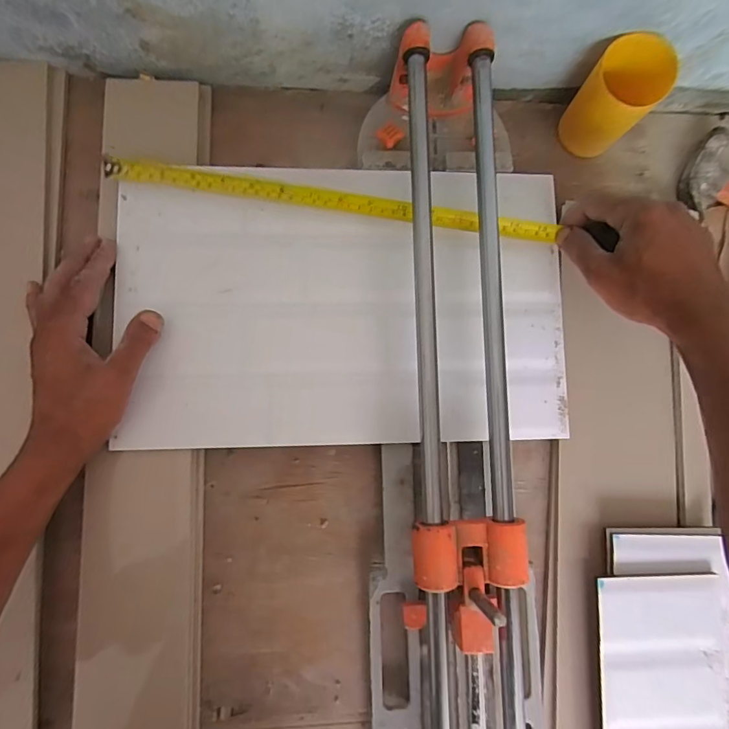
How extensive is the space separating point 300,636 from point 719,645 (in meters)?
0.36

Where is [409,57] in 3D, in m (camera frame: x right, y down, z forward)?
(0.037, -0.255, 0.384)

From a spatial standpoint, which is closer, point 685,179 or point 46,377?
point 46,377

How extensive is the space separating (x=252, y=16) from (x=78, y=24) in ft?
0.48

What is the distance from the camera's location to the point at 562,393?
1.377 ft

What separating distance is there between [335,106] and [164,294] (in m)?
0.26

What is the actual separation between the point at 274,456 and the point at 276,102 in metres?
0.35

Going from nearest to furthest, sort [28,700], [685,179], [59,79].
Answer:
[28,700]
[59,79]
[685,179]

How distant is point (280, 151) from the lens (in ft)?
1.51

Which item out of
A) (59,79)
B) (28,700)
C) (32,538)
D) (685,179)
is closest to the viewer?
(32,538)

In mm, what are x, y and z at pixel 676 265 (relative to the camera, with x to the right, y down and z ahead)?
(228, -73, 338)

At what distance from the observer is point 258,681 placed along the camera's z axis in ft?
1.33

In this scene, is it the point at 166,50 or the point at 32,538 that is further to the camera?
the point at 166,50

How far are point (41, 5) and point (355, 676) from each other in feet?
2.03

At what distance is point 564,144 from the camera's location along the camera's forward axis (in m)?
0.48

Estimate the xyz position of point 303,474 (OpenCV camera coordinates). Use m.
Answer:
(-0.056, 0.101, 0.426)

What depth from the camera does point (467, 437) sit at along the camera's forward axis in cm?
40.8

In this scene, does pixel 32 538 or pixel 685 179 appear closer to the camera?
pixel 32 538

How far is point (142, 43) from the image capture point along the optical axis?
0.41 meters

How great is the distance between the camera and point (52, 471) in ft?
1.10

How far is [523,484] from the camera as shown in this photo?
441 mm

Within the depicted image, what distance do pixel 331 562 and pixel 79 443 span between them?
0.23 meters

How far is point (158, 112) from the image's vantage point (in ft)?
1.47
